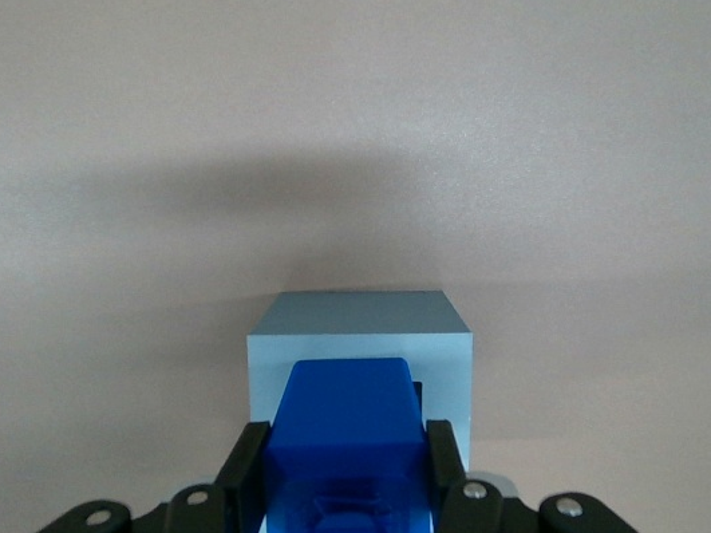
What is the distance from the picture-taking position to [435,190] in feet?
0.901

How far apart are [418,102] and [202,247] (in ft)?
0.453

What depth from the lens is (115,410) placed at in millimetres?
298

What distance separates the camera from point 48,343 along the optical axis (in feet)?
0.960

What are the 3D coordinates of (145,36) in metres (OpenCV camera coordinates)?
(-0.107, -0.117, 0.265)

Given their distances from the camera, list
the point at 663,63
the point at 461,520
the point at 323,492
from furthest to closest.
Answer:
1. the point at 663,63
2. the point at 323,492
3. the point at 461,520

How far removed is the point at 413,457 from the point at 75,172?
23.6 cm

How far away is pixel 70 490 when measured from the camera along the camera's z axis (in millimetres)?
307

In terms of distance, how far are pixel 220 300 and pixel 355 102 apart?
0.129 meters

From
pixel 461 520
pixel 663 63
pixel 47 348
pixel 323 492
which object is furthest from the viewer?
pixel 47 348

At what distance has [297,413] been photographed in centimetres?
15.9

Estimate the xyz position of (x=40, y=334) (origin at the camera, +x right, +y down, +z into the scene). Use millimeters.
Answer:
(-172, 37, 292)

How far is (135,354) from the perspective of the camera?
0.293 meters

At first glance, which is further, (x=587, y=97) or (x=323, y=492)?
(x=587, y=97)

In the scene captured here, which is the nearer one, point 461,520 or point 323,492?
point 461,520

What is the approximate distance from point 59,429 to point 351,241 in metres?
0.197

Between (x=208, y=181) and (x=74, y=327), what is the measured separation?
110mm

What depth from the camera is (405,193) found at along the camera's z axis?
0.275m

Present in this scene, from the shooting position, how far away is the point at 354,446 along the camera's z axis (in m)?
0.140

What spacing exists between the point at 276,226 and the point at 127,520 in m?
0.188

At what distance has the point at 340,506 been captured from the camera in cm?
13.5

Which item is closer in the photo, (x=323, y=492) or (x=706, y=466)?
(x=323, y=492)

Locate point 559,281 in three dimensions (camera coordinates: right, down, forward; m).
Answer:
(0.114, 0.009, 0.281)
